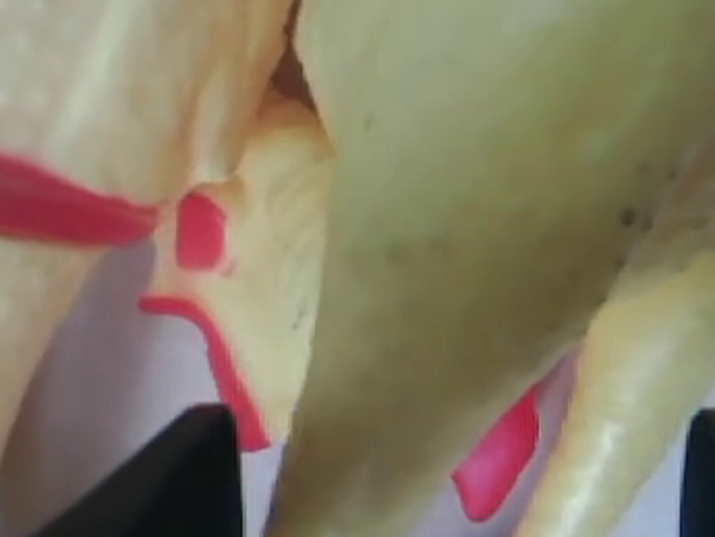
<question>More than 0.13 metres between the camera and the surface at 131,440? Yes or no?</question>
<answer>yes</answer>
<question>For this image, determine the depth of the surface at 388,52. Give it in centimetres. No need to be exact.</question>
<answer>11 centimetres</answer>
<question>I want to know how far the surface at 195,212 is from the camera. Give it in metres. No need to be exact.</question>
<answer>0.18 metres</answer>
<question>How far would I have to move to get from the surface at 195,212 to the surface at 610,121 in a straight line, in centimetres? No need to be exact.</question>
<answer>9 centimetres</answer>
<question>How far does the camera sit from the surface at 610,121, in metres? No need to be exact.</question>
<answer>0.10 metres</answer>
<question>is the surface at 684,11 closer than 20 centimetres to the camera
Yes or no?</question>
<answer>yes</answer>
